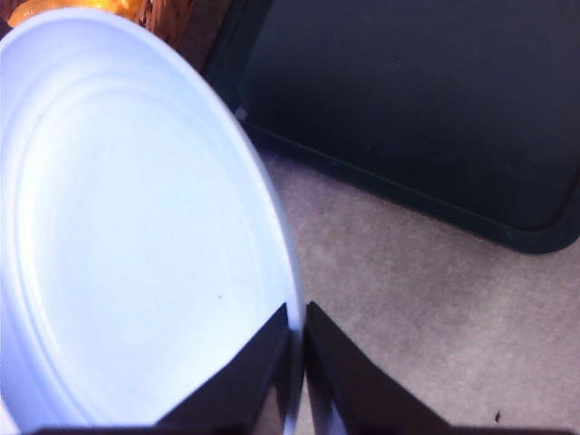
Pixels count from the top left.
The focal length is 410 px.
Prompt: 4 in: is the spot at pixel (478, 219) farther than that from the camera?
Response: Yes

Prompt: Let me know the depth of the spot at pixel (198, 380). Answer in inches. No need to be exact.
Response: 6

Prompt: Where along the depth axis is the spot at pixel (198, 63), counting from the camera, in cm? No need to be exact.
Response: 32

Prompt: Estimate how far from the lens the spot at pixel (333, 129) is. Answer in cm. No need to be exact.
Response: 27

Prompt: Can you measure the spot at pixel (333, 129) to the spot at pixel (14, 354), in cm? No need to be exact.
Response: 22

